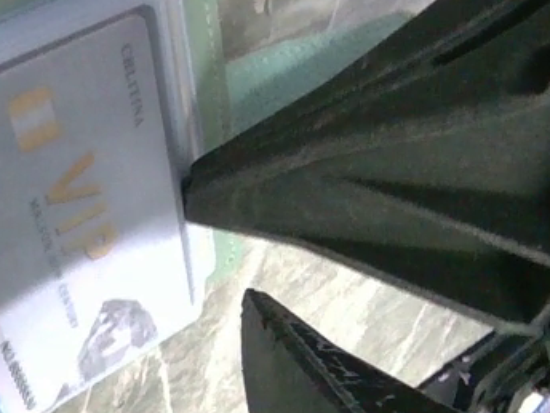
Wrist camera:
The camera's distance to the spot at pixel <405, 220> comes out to 15.6 centimeters.
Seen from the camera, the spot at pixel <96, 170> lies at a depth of 13.8 centimeters.
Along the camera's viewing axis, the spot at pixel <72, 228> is 14.0 centimeters out.
